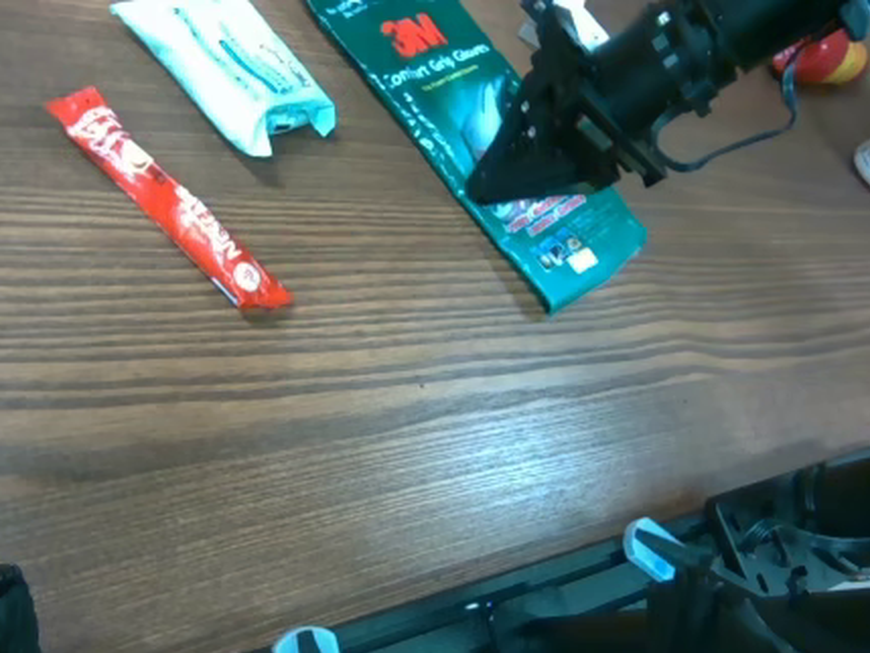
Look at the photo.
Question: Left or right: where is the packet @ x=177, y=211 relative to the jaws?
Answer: Left

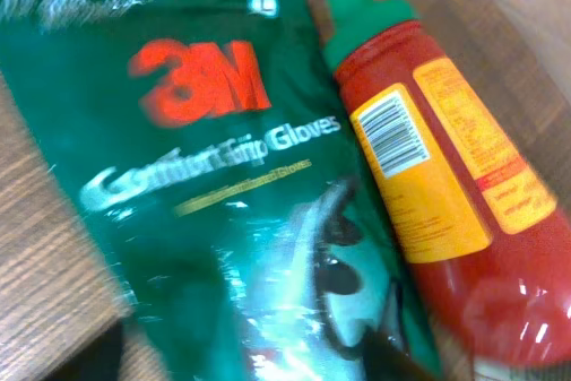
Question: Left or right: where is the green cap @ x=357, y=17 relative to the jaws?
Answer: Right

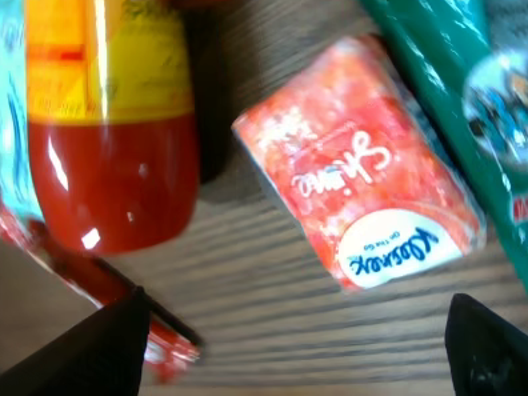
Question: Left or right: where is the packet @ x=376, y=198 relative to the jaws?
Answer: Right

